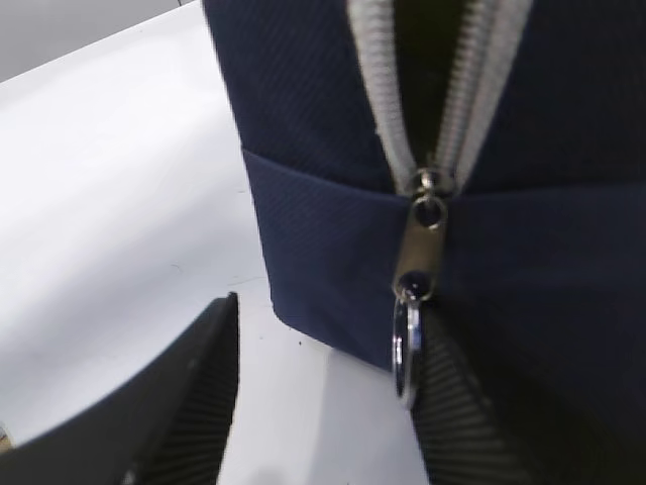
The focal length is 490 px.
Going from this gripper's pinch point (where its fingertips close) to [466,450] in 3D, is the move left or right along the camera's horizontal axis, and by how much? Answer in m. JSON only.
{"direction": "right", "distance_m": 0.023}

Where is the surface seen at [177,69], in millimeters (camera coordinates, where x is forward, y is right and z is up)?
(461, -137, 143)

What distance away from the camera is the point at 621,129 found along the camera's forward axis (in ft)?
0.254

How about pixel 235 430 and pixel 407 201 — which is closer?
pixel 407 201

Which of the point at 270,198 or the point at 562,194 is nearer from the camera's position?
the point at 562,194

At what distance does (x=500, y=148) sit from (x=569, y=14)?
0.92 inches

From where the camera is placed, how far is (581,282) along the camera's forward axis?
10.2 centimetres

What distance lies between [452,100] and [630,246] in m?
0.045

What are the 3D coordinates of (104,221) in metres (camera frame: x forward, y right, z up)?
(0.292, -0.129, 0.001)

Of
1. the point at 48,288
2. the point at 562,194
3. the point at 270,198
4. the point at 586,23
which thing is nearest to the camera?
the point at 586,23

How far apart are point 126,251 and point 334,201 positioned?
0.628 ft

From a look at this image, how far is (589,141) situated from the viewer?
0.080m

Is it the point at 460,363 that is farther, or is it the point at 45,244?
the point at 45,244

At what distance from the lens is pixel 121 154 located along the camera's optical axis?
0.353 metres

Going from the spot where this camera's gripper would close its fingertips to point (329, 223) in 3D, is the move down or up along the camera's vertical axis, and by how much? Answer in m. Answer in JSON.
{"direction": "up", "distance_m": 0.026}

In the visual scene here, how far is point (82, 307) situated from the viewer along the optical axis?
238 mm

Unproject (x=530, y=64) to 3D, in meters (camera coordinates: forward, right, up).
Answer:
(0.073, 0.030, 0.023)

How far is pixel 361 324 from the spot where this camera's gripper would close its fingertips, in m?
0.026

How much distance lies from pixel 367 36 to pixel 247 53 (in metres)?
0.027

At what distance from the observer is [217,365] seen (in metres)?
0.096

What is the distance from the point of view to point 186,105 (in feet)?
1.290

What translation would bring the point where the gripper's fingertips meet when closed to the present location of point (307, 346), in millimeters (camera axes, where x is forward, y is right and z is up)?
(71, -6, -22)

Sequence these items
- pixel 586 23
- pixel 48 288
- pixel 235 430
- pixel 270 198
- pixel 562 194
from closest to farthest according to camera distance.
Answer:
pixel 586 23 < pixel 562 194 < pixel 270 198 < pixel 235 430 < pixel 48 288

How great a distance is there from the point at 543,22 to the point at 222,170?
0.255m

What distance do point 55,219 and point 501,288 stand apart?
284 mm

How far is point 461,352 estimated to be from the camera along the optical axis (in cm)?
9.0

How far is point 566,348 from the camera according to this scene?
0.115 m
